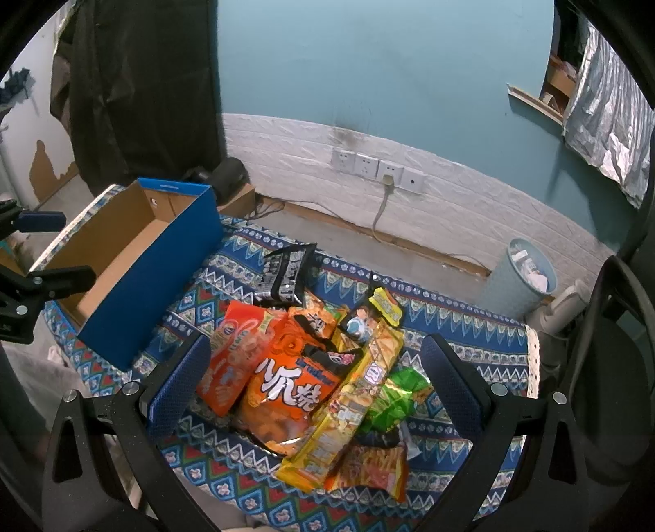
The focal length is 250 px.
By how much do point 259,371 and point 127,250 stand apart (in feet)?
1.342

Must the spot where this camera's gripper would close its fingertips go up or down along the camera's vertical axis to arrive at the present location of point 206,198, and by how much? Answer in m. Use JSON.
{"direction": "up", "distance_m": 0.143}

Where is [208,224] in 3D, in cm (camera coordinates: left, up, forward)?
(18.3, 6.8, 39.6)

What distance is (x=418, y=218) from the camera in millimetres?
890

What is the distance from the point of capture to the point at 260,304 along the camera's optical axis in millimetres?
365

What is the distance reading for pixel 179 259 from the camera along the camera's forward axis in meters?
0.348

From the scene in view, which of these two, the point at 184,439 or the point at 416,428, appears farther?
the point at 416,428

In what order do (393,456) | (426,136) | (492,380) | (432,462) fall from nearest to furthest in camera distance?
(393,456)
(432,462)
(492,380)
(426,136)

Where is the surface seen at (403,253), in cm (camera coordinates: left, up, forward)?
(-35.1, 4.7, 97.9)

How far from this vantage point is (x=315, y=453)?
0.600 feet

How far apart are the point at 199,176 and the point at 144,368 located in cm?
84.0

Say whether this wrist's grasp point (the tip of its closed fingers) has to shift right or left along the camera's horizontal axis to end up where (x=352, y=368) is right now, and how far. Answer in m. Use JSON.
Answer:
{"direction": "right", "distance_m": 0.037}

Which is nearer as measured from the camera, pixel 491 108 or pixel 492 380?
pixel 492 380

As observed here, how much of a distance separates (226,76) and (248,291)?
35.40 inches

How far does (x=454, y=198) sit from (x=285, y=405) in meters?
0.835

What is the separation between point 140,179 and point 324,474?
58.9 cm

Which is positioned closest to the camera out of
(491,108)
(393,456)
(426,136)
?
(393,456)

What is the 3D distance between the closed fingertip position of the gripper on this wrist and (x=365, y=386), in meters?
0.153

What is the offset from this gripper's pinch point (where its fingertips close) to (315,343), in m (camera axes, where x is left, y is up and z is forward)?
(0.003, -0.051, 0.142)

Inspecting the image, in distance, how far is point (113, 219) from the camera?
38.7 cm

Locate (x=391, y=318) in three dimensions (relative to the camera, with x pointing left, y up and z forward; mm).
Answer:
(-103, -74, 333)

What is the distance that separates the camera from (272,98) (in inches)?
30.22

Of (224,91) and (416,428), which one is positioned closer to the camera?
(416,428)

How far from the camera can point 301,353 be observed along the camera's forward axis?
0.252 meters

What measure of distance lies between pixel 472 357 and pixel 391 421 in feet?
0.641

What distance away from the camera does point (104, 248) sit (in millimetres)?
380

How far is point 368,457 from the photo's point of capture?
206mm
